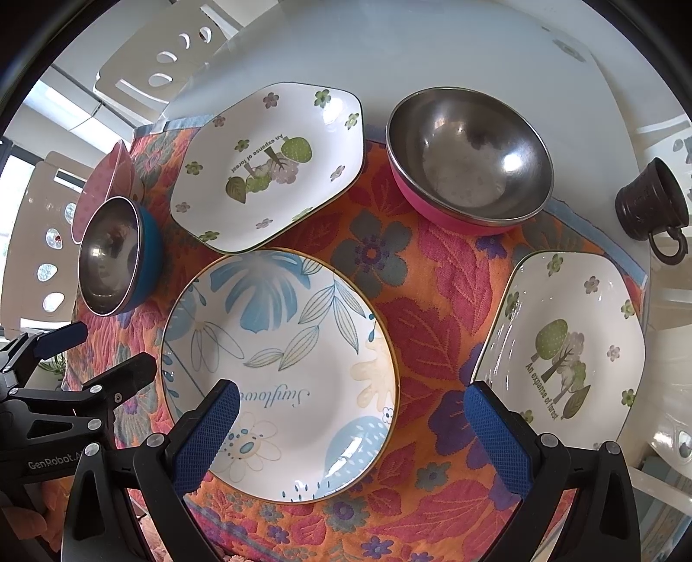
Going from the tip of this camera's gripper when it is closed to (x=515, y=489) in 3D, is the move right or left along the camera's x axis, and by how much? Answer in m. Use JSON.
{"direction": "right", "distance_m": 0.051}

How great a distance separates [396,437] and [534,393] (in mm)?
118

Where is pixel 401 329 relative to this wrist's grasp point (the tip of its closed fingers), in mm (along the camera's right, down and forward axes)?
(39, -16, 64)

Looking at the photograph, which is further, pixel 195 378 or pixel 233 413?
pixel 195 378

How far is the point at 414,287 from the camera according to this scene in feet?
0.640

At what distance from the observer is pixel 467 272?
191 mm

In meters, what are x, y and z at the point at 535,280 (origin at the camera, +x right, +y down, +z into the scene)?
(0.136, -0.015, 0.158)

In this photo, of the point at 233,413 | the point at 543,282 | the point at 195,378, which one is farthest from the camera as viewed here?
the point at 195,378

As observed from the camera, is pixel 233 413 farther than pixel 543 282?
No

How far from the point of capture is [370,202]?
0.206 metres

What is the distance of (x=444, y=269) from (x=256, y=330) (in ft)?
0.496

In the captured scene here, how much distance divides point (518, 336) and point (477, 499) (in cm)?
14.8

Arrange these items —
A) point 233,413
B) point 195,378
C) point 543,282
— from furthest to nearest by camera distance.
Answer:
point 195,378 → point 543,282 → point 233,413

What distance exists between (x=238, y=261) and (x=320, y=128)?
0.471 ft

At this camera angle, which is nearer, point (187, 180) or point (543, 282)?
point (543, 282)

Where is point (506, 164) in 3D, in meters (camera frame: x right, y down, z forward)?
(0.130, -0.113, 0.169)

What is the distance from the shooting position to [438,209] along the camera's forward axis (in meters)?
0.148

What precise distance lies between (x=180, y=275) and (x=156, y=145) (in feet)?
0.745

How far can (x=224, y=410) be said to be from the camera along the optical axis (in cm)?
9.9

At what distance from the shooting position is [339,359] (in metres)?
0.187

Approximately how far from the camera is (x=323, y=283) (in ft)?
0.612

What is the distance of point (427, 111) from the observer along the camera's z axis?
16.4 centimetres

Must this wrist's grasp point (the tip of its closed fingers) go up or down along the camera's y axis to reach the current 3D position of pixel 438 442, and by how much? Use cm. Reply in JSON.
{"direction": "down", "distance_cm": 7.4}

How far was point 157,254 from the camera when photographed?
20.7cm

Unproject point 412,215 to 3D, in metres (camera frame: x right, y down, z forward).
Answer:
(0.051, -0.068, 0.200)

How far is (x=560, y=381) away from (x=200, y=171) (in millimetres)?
384

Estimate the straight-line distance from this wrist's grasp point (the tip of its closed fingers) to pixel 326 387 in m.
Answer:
0.065
